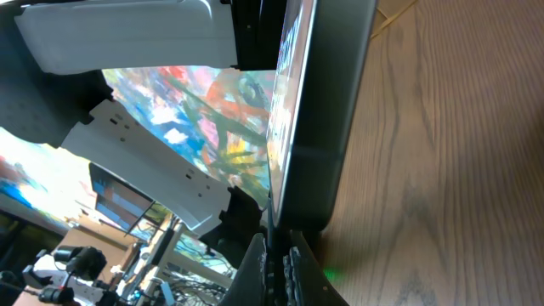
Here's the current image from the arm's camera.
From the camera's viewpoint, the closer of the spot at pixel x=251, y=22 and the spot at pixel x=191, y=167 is the spot at pixel x=251, y=22.
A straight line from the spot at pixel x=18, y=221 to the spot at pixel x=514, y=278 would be five hundred nineteen centimetres long.
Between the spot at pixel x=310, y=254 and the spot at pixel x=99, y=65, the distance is twenty-five centimetres.
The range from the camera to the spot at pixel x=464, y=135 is thirty centimetres.
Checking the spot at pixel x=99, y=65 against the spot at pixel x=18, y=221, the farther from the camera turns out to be the spot at pixel x=18, y=221.
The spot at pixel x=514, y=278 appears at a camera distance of twenty centimetres.
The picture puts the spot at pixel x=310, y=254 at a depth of eight centimetres.
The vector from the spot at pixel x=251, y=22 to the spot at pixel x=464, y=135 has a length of twenty-six centimetres.
